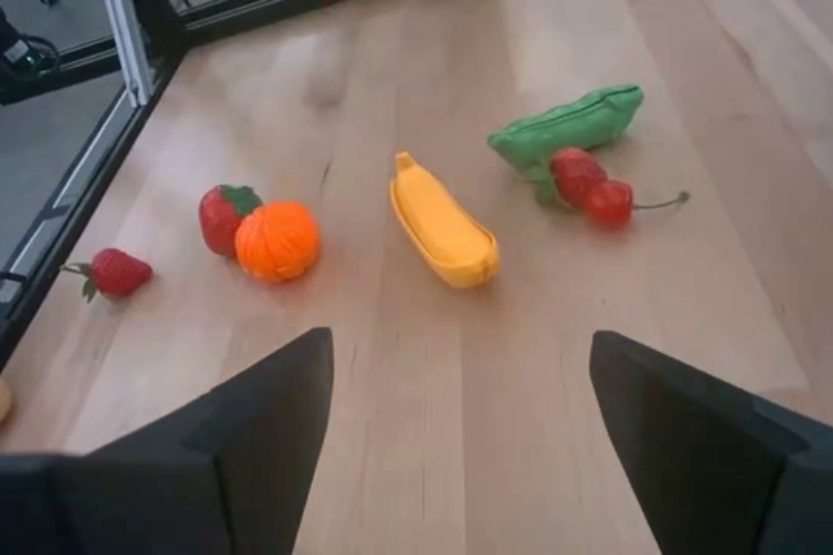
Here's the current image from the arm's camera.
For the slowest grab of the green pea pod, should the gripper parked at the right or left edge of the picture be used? left
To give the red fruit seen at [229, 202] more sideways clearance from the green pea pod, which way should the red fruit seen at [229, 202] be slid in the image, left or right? left
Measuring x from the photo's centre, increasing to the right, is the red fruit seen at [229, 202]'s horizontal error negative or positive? negative
